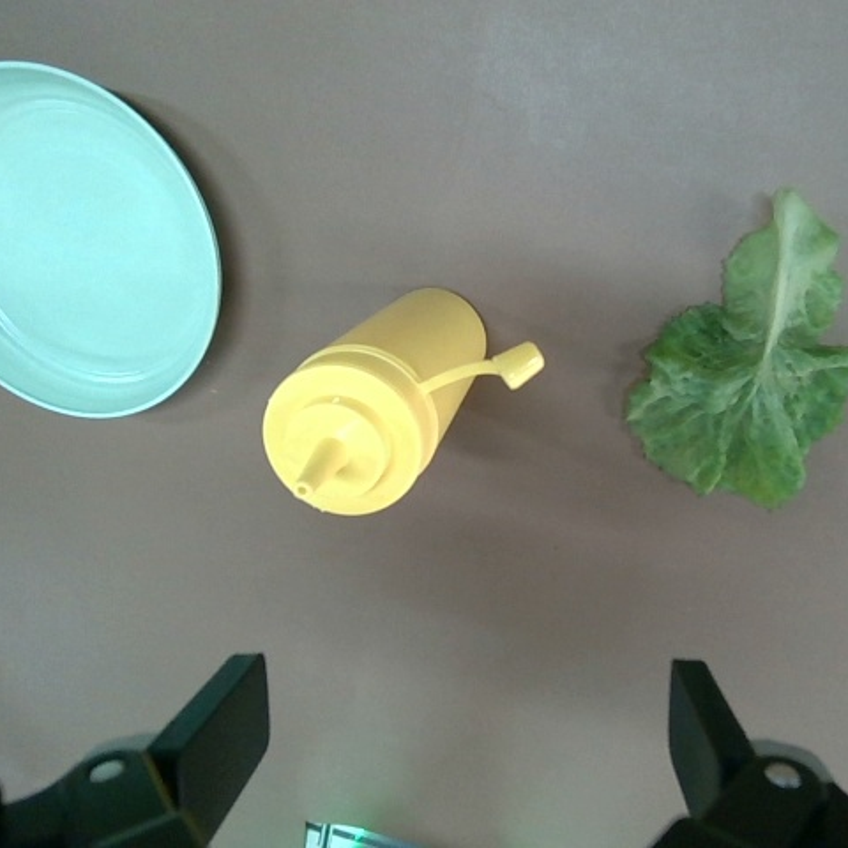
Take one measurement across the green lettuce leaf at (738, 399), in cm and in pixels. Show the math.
True span: about 13.9 cm
Edges: (674, 476), (840, 280)
Span in pixels = sqrt((840 - 674)^2 + (476 - 280)^2) = 257 px
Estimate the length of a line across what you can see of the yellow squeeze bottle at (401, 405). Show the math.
True span: about 5.8 cm
Edges: (340, 338), (437, 445)
Span in pixels = sqrt((437 - 340)^2 + (445 - 338)^2) = 144 px
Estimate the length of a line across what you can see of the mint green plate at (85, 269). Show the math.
True span: about 19.6 cm
Edges: (85, 80), (85, 416)
Span in pixels = 416 - 80 = 336 px
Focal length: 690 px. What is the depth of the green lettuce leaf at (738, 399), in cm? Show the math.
Distance = focal length * true span / span in pixels = 690 * 13.9 / 257 = 37.3 cm
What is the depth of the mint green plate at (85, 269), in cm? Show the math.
Distance = focal length * true span / span in pixels = 690 * 19.6 / 336 = 40.3 cm
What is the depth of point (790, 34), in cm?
32.8
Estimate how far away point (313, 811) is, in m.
0.566
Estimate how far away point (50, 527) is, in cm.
49.4
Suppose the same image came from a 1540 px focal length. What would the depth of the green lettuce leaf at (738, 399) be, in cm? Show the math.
Distance = focal length * true span / span in pixels = 1540 * 13.9 / 257 = 83.3 cm
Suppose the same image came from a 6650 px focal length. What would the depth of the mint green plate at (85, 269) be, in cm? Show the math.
Distance = focal length * true span / span in pixels = 6650 * 19.6 / 336 = 387.9 cm
